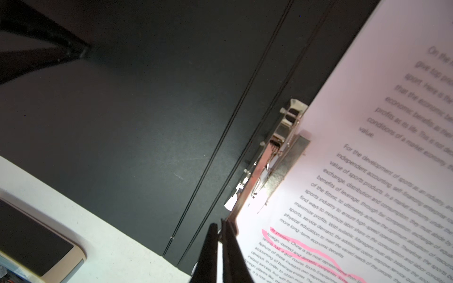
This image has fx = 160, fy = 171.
The arm's lateral step to align the jaws with the files @ (367,171) is 10 cm right.
To bring the tool in line with the metal clip @ (282,157), nudge it right.
The gripper's remaining advance to be level with the metal clip @ (282,157) is 4 cm.
